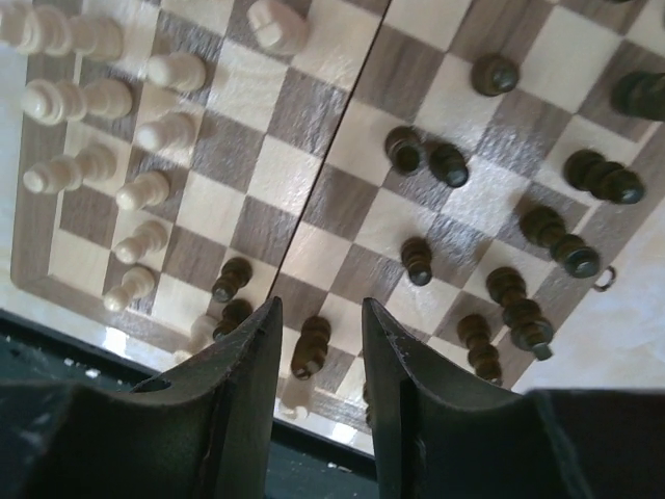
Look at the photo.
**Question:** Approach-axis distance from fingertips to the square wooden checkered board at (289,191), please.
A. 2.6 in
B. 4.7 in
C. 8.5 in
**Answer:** A

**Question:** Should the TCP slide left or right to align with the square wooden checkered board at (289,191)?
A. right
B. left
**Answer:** B

